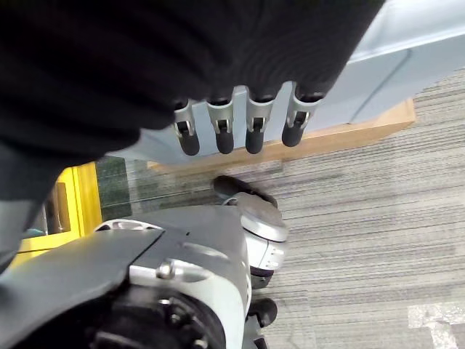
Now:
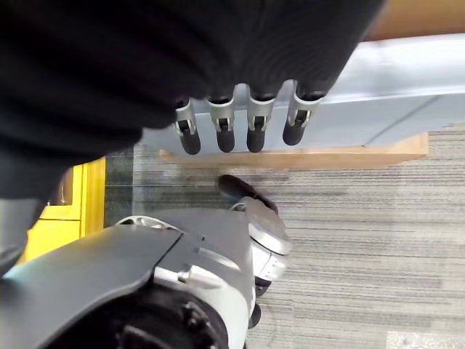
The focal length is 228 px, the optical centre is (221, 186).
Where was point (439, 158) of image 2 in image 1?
[431, 123]
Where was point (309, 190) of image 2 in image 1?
[305, 177]
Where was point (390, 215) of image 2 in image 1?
[391, 189]
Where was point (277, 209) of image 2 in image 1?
[275, 202]
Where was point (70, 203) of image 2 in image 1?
[69, 229]
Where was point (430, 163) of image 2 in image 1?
[423, 130]
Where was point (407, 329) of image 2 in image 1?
[428, 300]
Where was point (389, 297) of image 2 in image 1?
[403, 272]
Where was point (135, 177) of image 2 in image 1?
[131, 193]
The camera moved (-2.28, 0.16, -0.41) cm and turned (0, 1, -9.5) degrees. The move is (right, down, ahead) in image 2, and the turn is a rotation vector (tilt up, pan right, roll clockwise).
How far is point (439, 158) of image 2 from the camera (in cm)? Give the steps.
Same point in image 1: (431, 123)
Lens distortion: small
Without the rotation = (431, 123) rotated by (0, -1, 9.5) degrees = (431, 159)
Parallax in x = 431 - 439 = -8 px, too small to triangulate
Estimated depth: about 54.3 cm
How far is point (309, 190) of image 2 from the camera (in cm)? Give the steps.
Same point in image 1: (305, 177)
Lens distortion: small
Without the rotation = (305, 177) rotated by (0, -1, 9.5) degrees = (301, 191)
Parallax in x = 301 - 309 = -8 px, too small to triangulate
Estimated depth: about 59.4 cm
